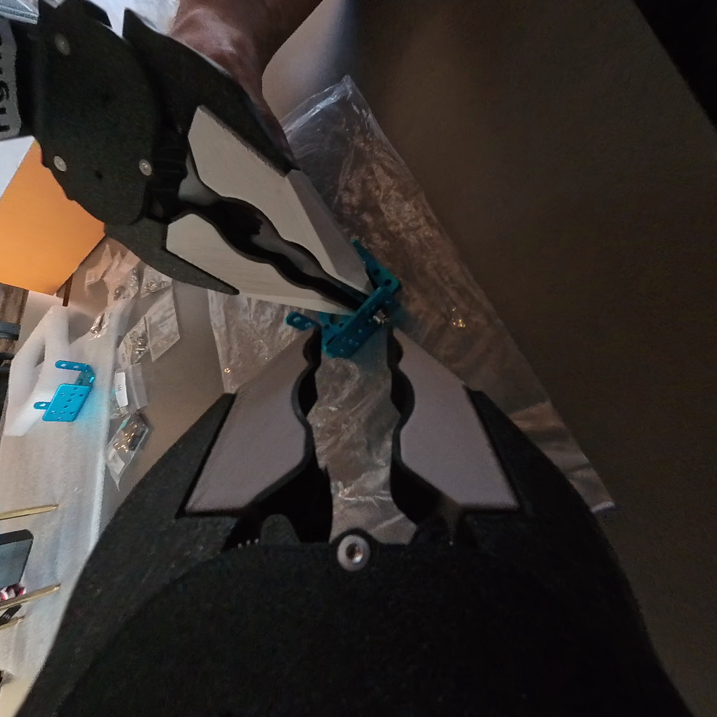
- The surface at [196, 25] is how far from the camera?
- Approximately 158 millimeters.
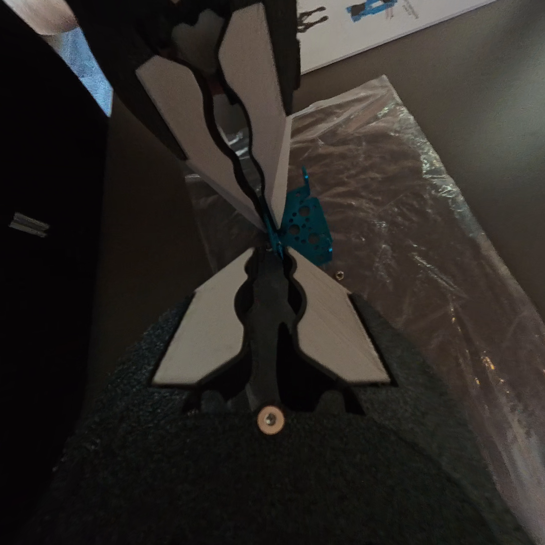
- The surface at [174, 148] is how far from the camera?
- Approximately 122 millimeters.
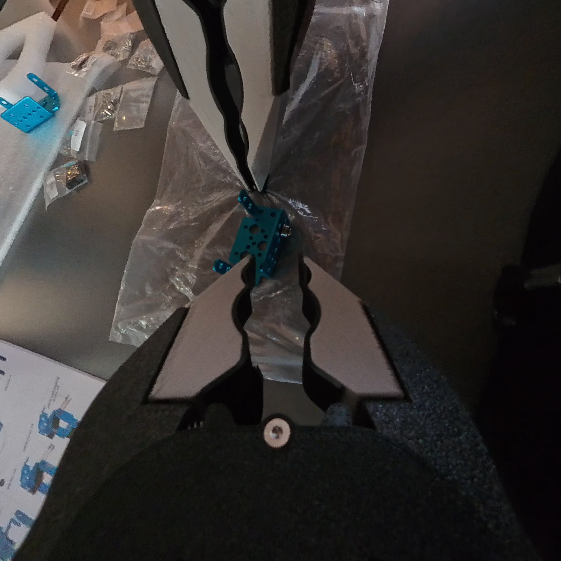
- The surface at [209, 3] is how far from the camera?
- Approximately 116 millimeters.
